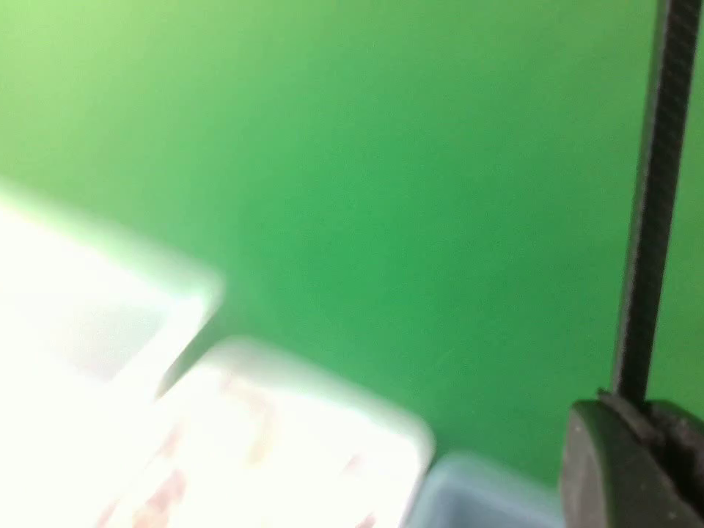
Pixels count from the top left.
Depth of the spot at pixel (325,395) from the viewer in m? Digits only.
=> 0.632
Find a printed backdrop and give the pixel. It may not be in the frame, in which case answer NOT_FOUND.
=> NOT_FOUND
Distance of the spot at pixel (106,138) relative to the spot at pixel (221,199) in m? Digits only.
=> 0.118
